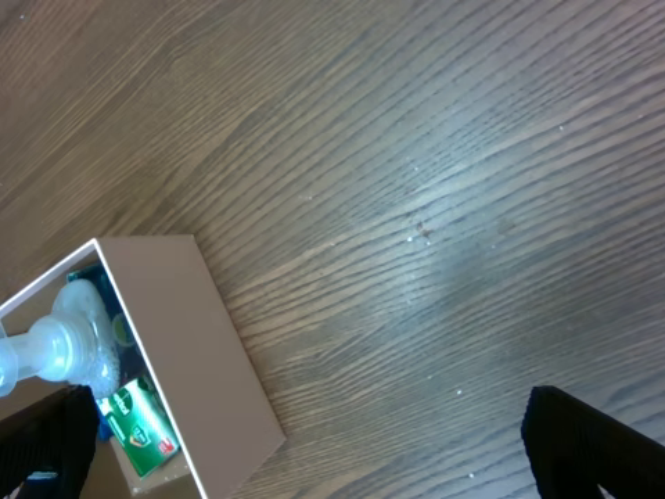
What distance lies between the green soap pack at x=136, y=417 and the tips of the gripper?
33.5 centimeters
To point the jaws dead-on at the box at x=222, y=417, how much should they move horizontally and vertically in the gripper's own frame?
left by 5.6 centimeters; down by 16.2 centimeters
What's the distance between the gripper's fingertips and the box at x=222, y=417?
23.3 centimeters
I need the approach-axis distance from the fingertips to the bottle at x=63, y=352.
15.2 centimeters
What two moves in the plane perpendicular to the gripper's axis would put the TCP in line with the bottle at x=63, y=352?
left by 15.0 centimeters; down by 10.3 centimeters
